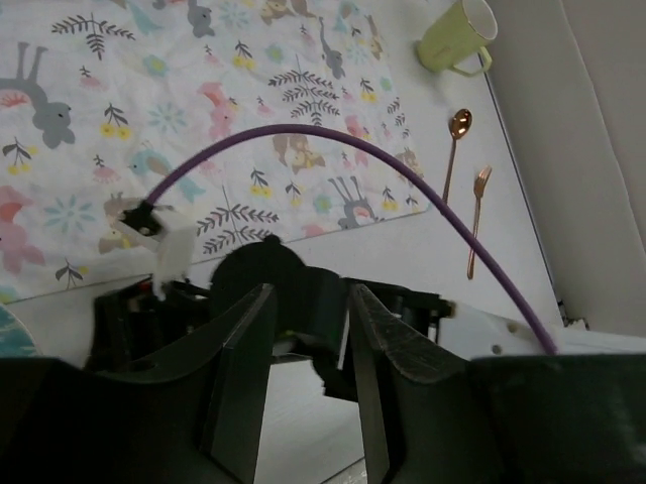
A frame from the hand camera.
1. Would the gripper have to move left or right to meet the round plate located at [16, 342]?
left
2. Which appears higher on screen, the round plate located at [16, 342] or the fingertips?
the fingertips
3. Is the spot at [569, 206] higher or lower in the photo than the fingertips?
higher
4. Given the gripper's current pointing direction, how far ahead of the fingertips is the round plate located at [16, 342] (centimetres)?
6.0
